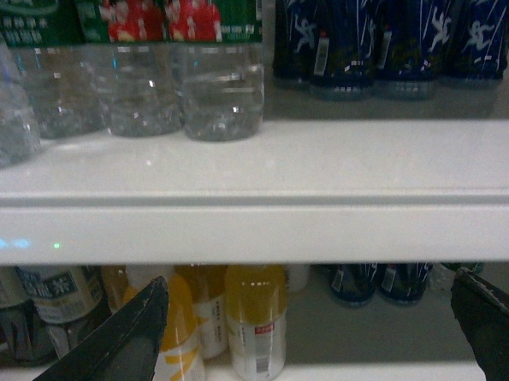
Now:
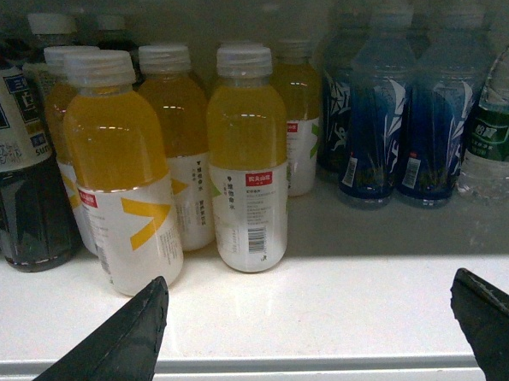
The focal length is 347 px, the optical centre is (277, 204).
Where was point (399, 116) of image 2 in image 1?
hidden
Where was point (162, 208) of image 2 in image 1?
[192, 353]
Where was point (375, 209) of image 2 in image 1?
[361, 307]
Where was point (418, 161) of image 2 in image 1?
[396, 273]
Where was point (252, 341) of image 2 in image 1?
out of view
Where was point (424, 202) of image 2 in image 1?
[401, 302]
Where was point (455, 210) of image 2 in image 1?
[427, 309]
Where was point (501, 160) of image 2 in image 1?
hidden
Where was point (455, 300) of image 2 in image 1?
on the gripper
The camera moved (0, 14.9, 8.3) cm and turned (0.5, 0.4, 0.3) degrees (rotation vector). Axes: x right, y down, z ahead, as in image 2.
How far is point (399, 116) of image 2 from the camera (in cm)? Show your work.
In image 1: hidden, so can't triangulate
Depth by eye ≈ 37.5 cm
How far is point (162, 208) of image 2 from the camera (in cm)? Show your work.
In image 1: (192, 353)
Lens distortion: small
With the camera's turn undone = (192, 353) rotated by (-0.5, -0.4, -0.3) degrees = (190, 357)
Parallax in y = 357 - 208 = 149 px
Pixels from centre = 357 - 204 = 153 px
Depth = (focal length * move down - pixels from centre * move ahead) / parallax = (347 * 14.9 - 153 * 8.3) / 149 = (5170.3 - 1269.9) / 149 = 3900.4 / 149 = 26.2 cm
